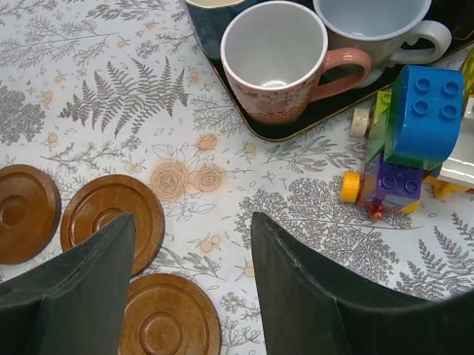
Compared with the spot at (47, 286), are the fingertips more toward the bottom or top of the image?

The fingertips are closer to the top edge than the spot at (47, 286).

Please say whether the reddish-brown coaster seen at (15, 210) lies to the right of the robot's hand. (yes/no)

No

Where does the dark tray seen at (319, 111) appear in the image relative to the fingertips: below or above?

In the image, the dark tray seen at (319, 111) is above the fingertips.

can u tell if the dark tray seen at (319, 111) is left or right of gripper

Confirmed: right.

